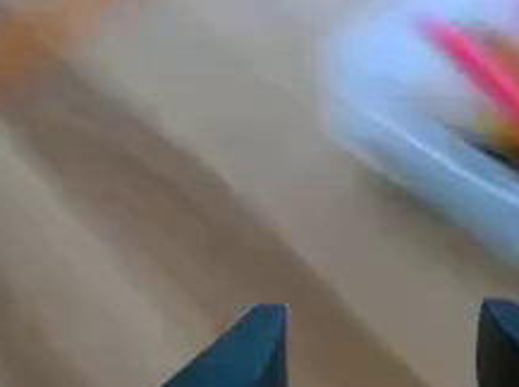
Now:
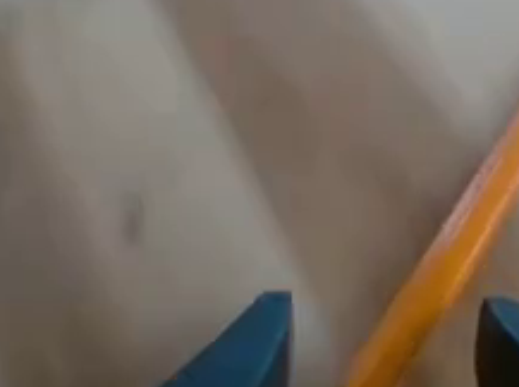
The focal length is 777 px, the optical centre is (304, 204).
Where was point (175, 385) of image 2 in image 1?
on the gripper
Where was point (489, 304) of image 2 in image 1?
on the gripper
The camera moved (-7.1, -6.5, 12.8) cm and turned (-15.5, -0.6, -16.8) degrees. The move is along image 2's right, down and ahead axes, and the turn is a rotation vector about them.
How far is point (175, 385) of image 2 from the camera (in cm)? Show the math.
In image 1: it moves with the camera, so can't triangulate
Depth by eye: about 7.8 cm
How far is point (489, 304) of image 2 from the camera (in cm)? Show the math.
In image 1: it moves with the camera, so can't triangulate
Depth by eye: about 9.9 cm
